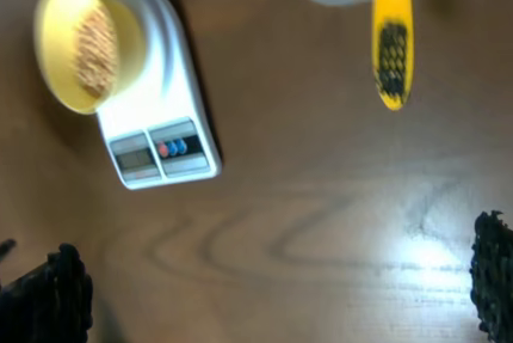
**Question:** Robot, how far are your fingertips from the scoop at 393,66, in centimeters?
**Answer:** It's 16.0 centimeters.

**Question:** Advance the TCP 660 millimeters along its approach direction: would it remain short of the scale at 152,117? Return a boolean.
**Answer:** False

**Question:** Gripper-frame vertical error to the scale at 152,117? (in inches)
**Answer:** Move the gripper 3.4 inches down.

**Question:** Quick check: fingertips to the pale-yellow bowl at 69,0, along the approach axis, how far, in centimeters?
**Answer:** 31.0 centimeters from the fingertips.

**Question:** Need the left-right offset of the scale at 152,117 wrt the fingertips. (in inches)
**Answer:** That's 4.8 inches left.

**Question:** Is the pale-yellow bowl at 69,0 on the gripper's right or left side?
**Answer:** From what I can see, left.

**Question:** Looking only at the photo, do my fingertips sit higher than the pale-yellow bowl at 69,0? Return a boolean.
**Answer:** False.

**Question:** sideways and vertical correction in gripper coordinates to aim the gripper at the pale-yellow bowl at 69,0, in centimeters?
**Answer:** Go 18.9 centimeters left and 3.1 centimeters up.

